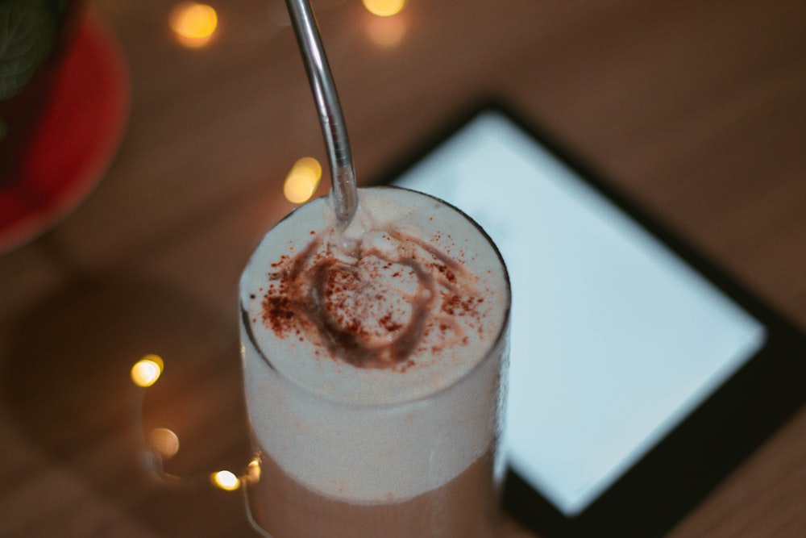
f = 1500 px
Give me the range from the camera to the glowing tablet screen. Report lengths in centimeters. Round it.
52

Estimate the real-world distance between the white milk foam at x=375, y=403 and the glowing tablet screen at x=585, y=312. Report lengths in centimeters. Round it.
18

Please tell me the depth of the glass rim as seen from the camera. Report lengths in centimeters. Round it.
36

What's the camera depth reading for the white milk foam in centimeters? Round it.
36

